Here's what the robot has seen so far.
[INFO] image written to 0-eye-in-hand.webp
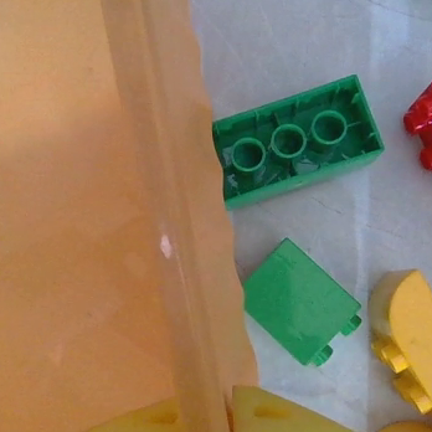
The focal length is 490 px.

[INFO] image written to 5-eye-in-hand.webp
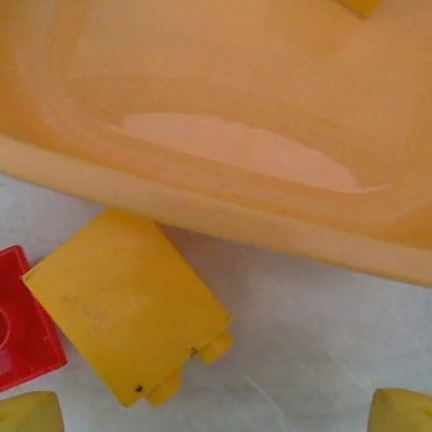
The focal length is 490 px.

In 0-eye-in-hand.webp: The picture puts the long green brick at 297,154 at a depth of 18.2 cm.
